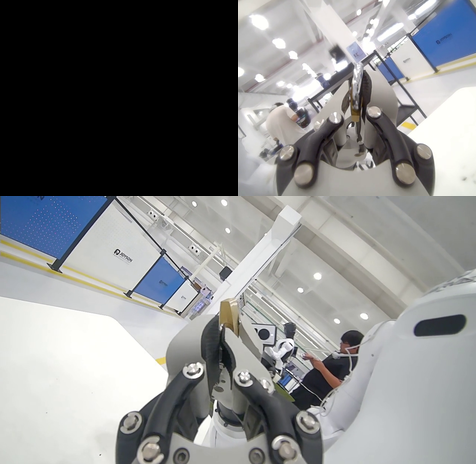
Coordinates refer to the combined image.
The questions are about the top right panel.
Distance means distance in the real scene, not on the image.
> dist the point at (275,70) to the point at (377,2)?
Best guess: 5.69 metres.
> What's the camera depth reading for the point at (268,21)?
Roughly 3.63 metres.
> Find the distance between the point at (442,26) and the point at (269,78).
~6.58 metres
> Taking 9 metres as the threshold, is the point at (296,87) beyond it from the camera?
no
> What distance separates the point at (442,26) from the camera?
Around 2.19 metres.
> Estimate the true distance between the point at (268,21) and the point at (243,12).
Roughly 0.86 metres.
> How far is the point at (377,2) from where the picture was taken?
It's 5.86 metres away.
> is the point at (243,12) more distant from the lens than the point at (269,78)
no
